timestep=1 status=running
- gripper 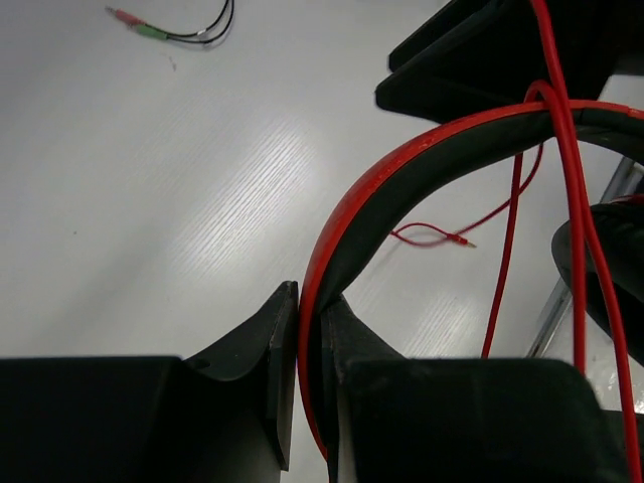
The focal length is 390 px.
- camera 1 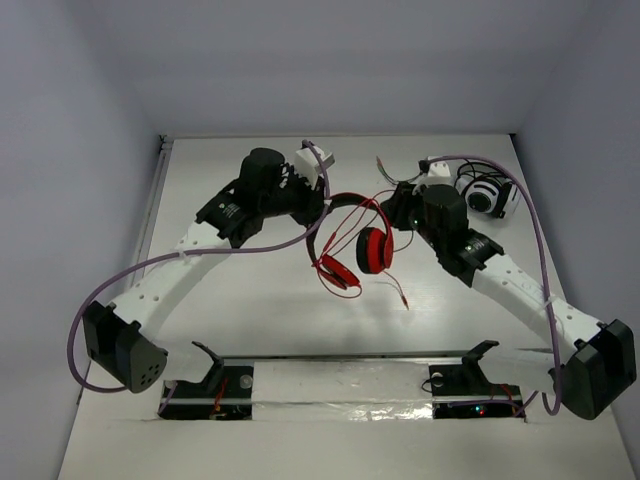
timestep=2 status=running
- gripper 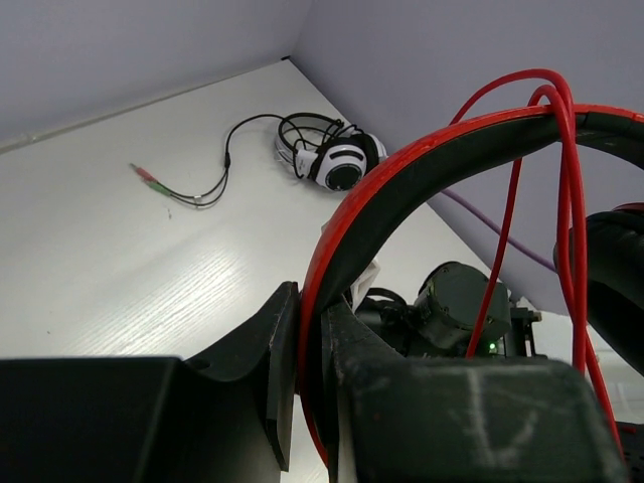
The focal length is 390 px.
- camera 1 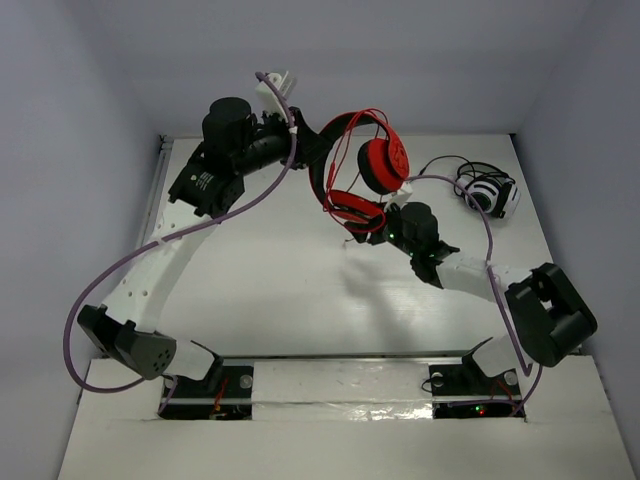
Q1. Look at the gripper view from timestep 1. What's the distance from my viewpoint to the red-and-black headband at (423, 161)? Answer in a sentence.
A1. Seen from the camera, the red-and-black headband at (423, 161) lies at a depth of 11 cm.

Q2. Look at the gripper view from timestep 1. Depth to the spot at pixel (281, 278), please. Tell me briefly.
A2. The depth of the spot at pixel (281, 278) is 41 cm.

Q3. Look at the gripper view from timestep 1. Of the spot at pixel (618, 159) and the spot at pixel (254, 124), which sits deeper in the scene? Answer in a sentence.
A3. As for the spot at pixel (618, 159) and the spot at pixel (254, 124), the farther away is the spot at pixel (618, 159).

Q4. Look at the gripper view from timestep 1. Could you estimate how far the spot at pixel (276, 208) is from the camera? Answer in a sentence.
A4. From where the picture was taken, the spot at pixel (276, 208) is about 42 cm away.

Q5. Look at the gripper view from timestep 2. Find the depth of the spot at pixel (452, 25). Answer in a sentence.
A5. The spot at pixel (452, 25) is at a depth of 65 cm.

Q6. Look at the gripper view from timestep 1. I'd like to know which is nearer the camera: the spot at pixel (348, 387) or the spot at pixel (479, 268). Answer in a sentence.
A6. Between the spot at pixel (348, 387) and the spot at pixel (479, 268), the one that comes first in depth is the spot at pixel (348, 387).

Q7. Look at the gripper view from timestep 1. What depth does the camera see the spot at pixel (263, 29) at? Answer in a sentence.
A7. The spot at pixel (263, 29) lies at roughly 47 cm from the camera.

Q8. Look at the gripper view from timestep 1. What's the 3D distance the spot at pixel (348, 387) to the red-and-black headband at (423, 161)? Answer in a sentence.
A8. In the real scene, the spot at pixel (348, 387) and the red-and-black headband at (423, 161) are separated by 9 cm, point to point.

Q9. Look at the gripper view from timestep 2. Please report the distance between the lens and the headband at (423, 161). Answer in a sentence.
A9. The picture puts the headband at (423, 161) at a depth of 11 cm.

